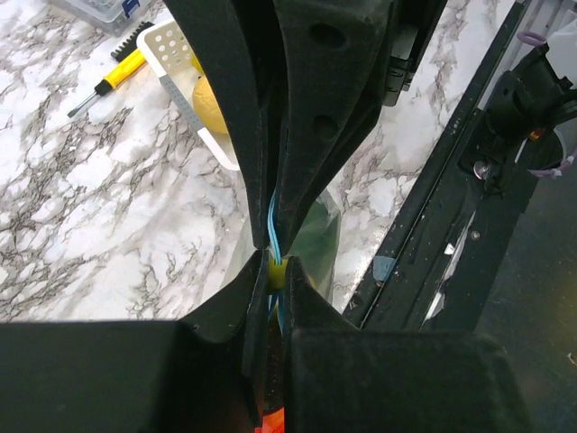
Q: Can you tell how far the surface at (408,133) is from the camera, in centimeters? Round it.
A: 51
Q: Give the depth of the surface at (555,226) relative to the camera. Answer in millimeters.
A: 494
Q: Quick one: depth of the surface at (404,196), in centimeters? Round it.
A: 48
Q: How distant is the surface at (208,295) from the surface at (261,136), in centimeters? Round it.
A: 33
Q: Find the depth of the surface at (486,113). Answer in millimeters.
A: 533
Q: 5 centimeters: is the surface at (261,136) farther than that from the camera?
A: yep
